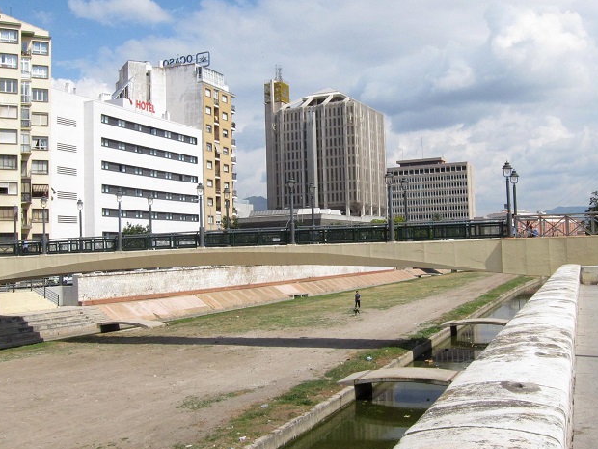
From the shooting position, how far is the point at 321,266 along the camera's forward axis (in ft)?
227

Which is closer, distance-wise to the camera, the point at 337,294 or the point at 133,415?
the point at 133,415

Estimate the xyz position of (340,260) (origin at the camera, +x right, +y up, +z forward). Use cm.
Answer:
(172, -146, 2562)

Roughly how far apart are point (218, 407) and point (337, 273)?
55.5 metres

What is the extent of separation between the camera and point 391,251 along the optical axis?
79.2 ft

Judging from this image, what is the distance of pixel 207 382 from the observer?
2238 cm

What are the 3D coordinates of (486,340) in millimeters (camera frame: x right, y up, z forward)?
(9727, -6001, 32258)

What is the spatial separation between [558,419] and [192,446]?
12.2 metres

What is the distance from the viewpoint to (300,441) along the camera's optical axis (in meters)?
16.2

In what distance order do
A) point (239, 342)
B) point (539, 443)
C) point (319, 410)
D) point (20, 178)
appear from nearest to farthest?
1. point (539, 443)
2. point (319, 410)
3. point (239, 342)
4. point (20, 178)

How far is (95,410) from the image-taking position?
19231 mm

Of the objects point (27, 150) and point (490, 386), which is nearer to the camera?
point (490, 386)

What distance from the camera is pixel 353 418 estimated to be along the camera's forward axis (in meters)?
18.2

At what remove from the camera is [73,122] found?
62411mm

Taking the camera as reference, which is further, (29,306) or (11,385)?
(29,306)

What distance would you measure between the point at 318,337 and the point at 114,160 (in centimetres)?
4097

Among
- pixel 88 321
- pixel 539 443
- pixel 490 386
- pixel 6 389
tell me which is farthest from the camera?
pixel 88 321

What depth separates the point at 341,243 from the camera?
25206 millimetres

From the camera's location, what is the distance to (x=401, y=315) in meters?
41.8

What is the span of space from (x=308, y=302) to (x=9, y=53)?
3443 cm

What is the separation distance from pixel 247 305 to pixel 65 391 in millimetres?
30400

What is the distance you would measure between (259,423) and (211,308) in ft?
110

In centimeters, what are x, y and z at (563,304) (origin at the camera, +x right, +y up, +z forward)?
(427, -129, 1000)
